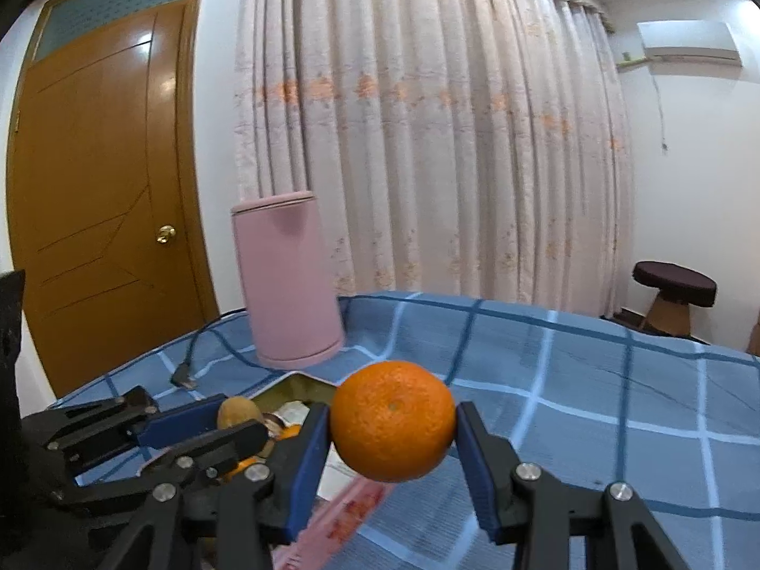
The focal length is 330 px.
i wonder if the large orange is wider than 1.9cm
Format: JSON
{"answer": true}

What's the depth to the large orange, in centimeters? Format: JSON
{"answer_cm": 10.1}

